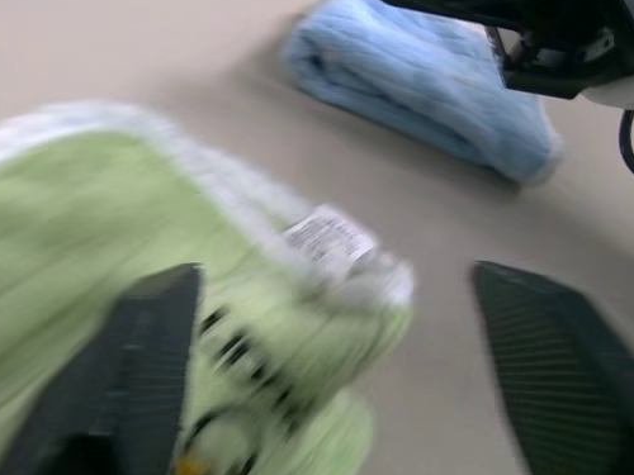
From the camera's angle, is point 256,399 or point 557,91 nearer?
point 256,399

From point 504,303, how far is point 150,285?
0.065m

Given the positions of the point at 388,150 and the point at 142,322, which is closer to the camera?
the point at 142,322

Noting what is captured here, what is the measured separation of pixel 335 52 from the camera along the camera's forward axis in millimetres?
285

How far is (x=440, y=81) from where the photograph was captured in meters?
0.286

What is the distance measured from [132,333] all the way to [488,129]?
0.262m

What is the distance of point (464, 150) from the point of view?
298mm

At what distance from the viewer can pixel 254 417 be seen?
0.110m

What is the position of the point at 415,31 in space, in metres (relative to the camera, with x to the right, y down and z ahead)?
(0.062, -0.131, 0.320)

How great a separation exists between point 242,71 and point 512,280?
0.233 meters

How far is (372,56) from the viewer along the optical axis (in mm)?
283

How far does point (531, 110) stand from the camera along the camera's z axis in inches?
11.60

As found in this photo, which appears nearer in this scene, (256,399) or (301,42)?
(256,399)

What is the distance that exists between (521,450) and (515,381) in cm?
1.1

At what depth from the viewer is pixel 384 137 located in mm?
289

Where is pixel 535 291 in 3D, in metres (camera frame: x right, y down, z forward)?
(0.036, 0.009, 0.083)

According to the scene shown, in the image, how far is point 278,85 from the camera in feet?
0.945
